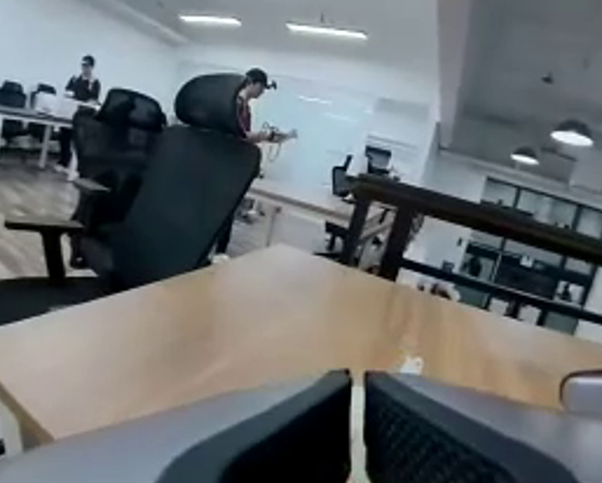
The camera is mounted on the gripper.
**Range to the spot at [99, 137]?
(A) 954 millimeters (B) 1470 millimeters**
(B) 1470 millimeters

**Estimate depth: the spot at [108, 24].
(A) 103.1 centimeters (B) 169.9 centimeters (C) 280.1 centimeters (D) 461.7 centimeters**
(D) 461.7 centimeters

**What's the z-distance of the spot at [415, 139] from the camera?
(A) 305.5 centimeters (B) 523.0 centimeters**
(B) 523.0 centimeters

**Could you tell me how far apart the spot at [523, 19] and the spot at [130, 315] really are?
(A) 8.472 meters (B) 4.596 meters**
(B) 4.596 meters

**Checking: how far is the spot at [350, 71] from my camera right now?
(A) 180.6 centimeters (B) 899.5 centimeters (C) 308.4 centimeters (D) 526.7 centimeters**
(D) 526.7 centimeters

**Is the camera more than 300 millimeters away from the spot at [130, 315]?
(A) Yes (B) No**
(A) Yes

